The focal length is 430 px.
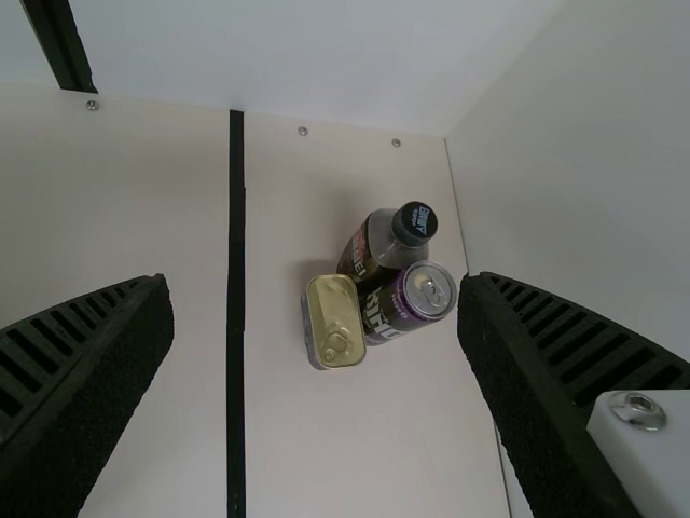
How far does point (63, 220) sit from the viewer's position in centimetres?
44.8

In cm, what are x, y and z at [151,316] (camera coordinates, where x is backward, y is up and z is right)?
(-9.4, -1.3, -4.3)

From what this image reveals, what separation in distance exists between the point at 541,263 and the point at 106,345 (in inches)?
18.42

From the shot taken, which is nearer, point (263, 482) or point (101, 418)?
point (101, 418)

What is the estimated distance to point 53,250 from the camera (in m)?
0.43

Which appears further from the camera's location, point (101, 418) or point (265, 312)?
point (265, 312)

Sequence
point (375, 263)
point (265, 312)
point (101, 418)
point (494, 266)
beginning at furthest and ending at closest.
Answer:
1. point (494, 266)
2. point (265, 312)
3. point (375, 263)
4. point (101, 418)

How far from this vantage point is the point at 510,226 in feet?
1.68

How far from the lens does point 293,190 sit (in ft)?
1.79

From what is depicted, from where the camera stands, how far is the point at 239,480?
0.41m

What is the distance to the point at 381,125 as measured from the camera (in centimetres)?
61.4

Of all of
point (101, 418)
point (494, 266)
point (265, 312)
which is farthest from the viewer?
point (494, 266)

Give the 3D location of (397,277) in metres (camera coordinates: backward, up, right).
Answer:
(-0.392, -0.018, 0.048)

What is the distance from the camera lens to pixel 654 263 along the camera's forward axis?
1.135 ft

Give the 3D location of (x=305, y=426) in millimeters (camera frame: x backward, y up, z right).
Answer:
(-451, -180, -43)

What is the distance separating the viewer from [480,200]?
57.2 cm

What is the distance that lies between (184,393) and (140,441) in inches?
2.24

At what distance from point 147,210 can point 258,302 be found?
0.536 feet

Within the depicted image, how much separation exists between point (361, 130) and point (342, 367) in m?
0.34

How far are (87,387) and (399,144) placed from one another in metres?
0.60

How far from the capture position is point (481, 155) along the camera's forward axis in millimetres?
571

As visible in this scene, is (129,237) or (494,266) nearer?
(129,237)

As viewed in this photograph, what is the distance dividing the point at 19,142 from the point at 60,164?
4.8 cm
